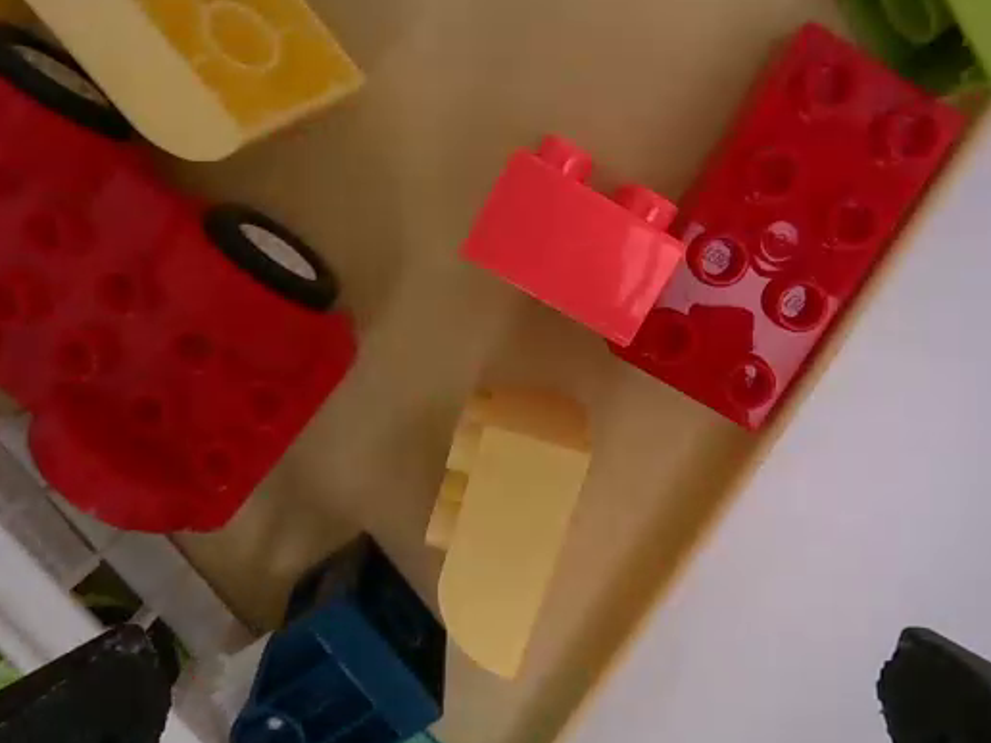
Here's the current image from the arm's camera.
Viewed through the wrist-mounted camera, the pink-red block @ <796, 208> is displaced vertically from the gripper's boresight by 5 cm up.
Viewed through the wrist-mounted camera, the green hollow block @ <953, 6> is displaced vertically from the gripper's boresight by 8 cm up.
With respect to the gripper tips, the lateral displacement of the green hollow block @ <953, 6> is 7 cm to the right.
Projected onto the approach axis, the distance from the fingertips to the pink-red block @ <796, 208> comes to 6 cm.
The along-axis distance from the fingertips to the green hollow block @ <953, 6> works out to 6 cm.
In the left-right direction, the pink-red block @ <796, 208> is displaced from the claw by 5 cm to the right.
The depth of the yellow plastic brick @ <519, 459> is 13 cm.
